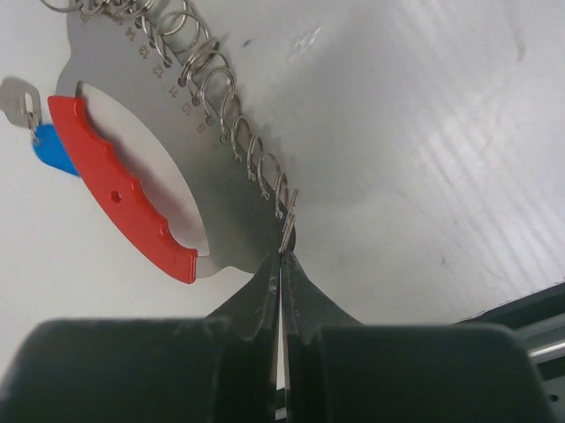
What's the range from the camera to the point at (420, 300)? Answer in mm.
It's about 188 millimetres away.
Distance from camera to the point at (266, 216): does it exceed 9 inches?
no
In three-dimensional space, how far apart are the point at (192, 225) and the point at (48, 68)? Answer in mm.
104 millimetres
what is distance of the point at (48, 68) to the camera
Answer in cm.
The depth is 16.9 centimetres.
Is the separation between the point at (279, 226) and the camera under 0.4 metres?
yes
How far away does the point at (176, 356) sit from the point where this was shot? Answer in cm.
It's roughly 3.1 centimetres from the lens.
